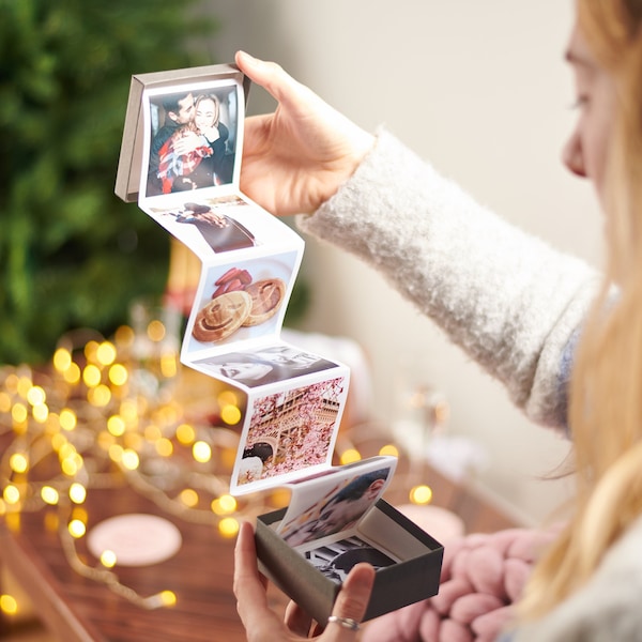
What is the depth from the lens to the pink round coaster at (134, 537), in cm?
152.3
